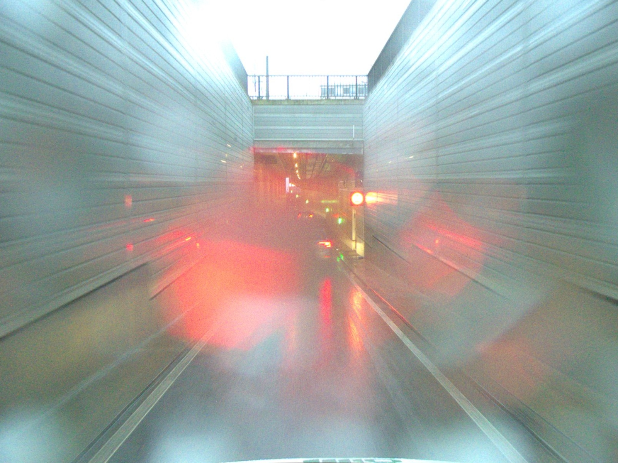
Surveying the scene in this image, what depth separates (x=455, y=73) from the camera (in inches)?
442

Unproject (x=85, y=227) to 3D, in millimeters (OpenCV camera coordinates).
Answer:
(-2115, -42, 5938)

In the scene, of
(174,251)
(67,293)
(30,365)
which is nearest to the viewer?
(30,365)

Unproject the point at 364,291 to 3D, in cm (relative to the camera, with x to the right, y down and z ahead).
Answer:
(140, 146, 1574)

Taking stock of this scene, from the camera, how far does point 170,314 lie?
9.79m

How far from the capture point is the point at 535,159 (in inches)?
290

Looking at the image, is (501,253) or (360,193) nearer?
(501,253)

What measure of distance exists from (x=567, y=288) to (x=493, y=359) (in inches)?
58.4

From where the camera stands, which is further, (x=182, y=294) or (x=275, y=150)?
(x=275, y=150)

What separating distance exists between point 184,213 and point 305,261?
1043cm

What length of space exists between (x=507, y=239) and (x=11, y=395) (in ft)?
20.7

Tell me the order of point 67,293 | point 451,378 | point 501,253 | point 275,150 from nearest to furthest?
point 67,293, point 451,378, point 501,253, point 275,150

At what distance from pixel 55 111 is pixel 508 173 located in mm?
5712

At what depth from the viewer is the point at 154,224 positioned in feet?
28.6

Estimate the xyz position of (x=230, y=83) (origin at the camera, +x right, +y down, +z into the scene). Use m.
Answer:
(-2.27, -4.12, 18.16)

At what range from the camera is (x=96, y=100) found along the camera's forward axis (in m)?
6.27

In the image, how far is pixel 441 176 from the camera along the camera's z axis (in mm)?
12394

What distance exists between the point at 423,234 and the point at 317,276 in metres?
7.52

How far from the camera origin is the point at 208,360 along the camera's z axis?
7479 millimetres

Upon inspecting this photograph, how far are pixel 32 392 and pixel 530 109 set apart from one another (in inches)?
237

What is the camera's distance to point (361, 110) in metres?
27.3

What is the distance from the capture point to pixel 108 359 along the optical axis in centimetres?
657

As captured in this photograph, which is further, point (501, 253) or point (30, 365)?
point (501, 253)
